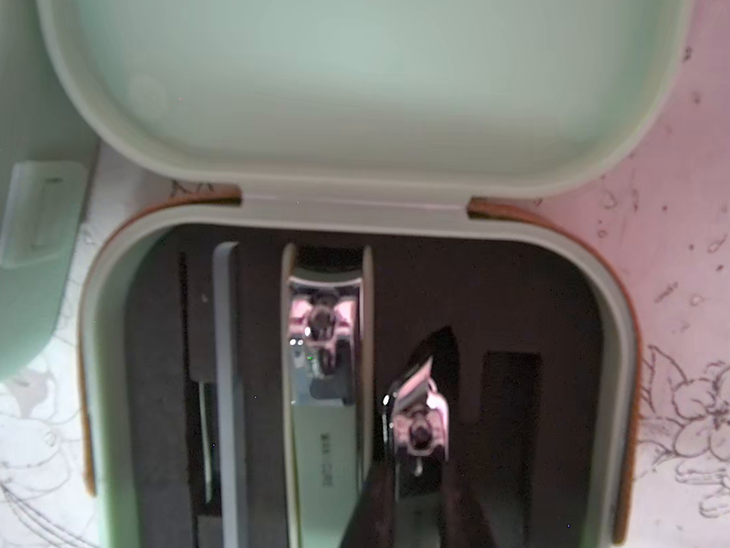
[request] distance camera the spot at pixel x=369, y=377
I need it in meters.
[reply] 0.096 m
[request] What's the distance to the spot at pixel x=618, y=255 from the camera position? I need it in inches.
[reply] 3.7 in
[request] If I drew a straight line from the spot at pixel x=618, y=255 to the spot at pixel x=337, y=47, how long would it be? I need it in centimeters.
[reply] 7.2 cm
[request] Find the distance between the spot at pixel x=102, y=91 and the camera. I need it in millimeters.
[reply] 87 mm
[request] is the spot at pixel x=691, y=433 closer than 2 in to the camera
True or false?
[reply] false
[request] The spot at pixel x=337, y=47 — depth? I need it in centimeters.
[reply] 8.1 cm
